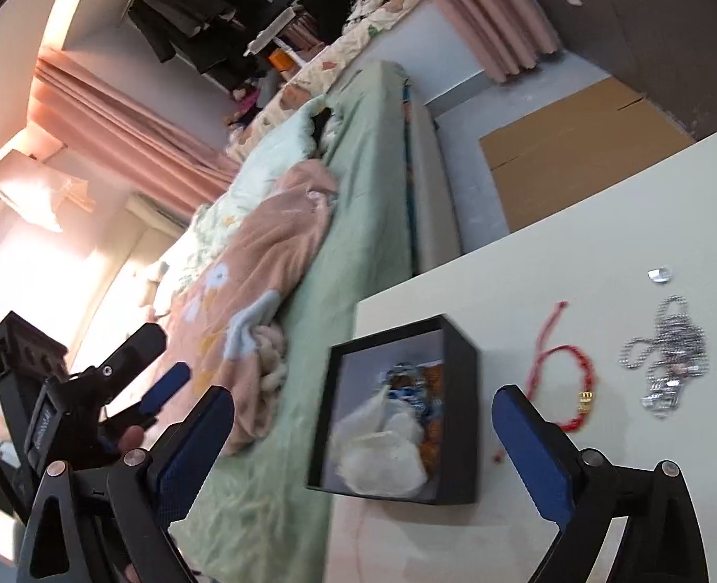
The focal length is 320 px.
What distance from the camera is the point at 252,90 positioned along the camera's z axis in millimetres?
2135

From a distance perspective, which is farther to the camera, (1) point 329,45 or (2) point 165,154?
(2) point 165,154

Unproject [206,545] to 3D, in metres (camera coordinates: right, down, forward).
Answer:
(-0.216, 0.354, 0.310)

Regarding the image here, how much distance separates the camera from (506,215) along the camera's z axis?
872mm

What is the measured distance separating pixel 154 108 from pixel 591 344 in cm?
238.9

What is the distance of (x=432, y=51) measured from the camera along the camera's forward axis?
1.23 meters

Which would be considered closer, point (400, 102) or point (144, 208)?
point (400, 102)

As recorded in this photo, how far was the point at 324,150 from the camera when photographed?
2.699ft

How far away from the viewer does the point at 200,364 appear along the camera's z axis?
41.7 cm

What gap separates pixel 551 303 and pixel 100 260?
8.351ft

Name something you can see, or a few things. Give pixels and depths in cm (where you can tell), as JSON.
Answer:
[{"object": "silver chain", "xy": [667, 356]}, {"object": "table", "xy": [618, 231], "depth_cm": 18.3}, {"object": "red cord bracelet", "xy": [564, 383]}]

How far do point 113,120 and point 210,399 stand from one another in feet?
7.42

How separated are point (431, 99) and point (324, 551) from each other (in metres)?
1.79

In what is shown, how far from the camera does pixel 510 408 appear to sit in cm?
8.9

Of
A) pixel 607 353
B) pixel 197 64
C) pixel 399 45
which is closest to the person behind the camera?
pixel 607 353

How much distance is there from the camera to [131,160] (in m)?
1.67

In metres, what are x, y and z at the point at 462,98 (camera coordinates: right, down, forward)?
(0.537, -1.005, 1.403)

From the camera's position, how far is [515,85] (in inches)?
46.23
